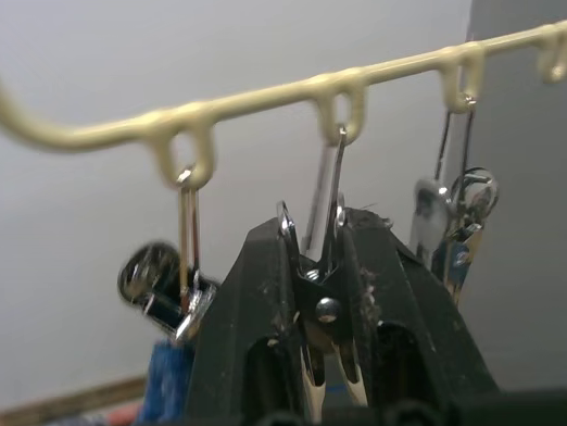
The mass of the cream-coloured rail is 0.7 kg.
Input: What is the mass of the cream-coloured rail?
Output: The mass of the cream-coloured rail is 0.7 kg.
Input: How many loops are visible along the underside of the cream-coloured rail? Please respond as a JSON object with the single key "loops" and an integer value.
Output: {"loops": 4}
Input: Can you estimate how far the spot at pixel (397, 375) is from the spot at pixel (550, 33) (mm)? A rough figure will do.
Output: 135
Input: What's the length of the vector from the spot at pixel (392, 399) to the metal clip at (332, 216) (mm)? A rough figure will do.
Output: 44
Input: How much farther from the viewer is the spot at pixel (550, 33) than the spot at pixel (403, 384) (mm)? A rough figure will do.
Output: 76
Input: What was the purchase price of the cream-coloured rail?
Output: Cannot be determined from the photo
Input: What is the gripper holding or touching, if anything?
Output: A hanging metal clip
